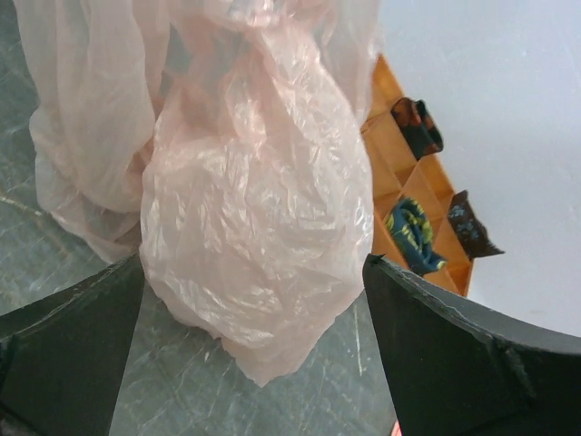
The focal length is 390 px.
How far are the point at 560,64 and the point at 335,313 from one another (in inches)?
21.20

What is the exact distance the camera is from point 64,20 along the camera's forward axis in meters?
0.12

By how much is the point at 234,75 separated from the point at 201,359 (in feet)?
0.64

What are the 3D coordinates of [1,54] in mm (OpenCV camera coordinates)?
(-175, -100, 222)

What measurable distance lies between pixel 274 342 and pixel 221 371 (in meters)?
0.14

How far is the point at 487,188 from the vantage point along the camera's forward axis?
615 mm

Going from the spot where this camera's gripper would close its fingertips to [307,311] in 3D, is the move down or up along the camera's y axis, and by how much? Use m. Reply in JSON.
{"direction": "down", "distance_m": 0.019}

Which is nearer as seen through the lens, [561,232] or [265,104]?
[265,104]

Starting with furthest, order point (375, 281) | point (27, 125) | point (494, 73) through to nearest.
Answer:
point (494, 73), point (27, 125), point (375, 281)

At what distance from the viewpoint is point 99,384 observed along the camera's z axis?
0.337 feet

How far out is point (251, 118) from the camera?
147 mm

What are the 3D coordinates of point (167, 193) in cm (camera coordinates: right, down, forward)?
(-4.6, -0.9, 14.2)

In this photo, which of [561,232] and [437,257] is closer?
[437,257]

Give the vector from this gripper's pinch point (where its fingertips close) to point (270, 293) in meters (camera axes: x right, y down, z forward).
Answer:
(0.007, 0.011, 0.000)

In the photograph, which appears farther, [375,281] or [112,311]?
[375,281]

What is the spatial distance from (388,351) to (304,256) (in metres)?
0.04

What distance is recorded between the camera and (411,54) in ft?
1.97

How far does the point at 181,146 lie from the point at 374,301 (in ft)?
0.30

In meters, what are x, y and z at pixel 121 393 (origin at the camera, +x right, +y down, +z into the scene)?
(-0.097, 0.101, 0.216)

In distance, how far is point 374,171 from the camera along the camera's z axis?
0.48 meters

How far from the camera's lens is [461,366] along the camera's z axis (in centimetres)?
8.2

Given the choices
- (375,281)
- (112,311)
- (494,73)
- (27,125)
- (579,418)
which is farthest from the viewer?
(494,73)

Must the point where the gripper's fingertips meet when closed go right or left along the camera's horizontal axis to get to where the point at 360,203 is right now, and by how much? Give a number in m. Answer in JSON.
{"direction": "right", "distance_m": 0.043}

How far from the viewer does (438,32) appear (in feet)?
1.89

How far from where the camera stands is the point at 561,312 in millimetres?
624

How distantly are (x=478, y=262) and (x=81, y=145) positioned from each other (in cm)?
64.5

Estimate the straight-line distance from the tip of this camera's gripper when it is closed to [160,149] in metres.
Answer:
0.06
